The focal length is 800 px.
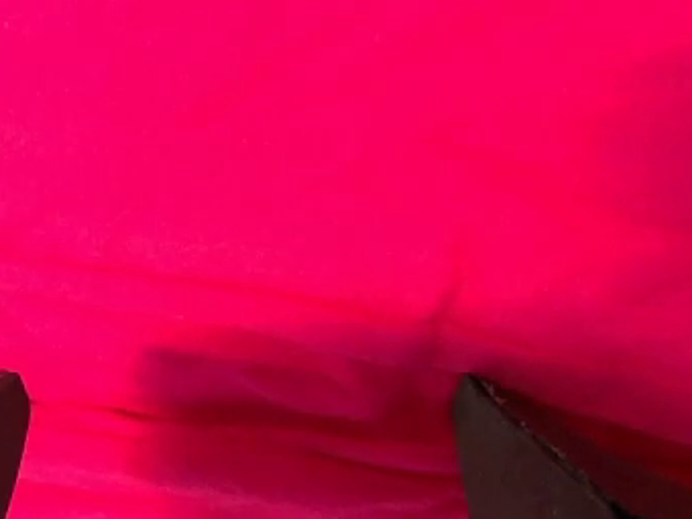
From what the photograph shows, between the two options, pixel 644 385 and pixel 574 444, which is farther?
pixel 644 385

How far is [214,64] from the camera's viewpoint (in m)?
0.148

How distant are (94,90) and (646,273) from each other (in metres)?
0.109

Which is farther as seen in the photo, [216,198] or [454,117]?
[216,198]

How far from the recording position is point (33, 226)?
17.5 centimetres

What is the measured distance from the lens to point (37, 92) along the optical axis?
16.4 centimetres

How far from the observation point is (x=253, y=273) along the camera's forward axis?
15.8 centimetres

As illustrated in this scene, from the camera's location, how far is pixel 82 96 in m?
0.161

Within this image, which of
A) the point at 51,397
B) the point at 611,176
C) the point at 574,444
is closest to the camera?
the point at 574,444

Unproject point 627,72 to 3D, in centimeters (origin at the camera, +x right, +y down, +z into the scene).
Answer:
(4.2, -2.8, 12.4)

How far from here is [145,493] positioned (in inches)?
7.29

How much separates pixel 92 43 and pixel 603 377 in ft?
0.375

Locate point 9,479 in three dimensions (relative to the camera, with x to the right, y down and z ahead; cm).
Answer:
(-6.0, 3.9, 13.5)

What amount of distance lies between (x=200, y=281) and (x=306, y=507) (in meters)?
0.053

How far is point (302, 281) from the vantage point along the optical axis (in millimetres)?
154

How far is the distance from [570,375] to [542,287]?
0.016m

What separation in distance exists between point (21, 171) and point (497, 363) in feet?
0.359

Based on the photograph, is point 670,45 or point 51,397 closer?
point 670,45

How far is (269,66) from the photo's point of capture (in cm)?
14.4

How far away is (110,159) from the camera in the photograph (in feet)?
0.533

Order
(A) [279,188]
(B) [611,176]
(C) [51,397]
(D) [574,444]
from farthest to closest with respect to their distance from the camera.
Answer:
(C) [51,397] > (A) [279,188] > (B) [611,176] > (D) [574,444]

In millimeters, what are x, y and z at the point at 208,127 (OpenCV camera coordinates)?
(-26, -25, 152)

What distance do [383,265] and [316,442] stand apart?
0.140 feet
